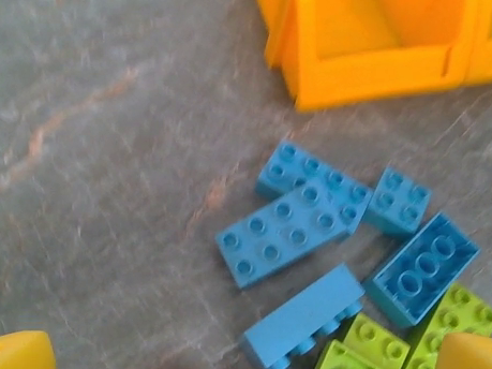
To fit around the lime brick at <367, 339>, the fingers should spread 0.018 m.
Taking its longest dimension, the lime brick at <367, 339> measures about 0.031 m.
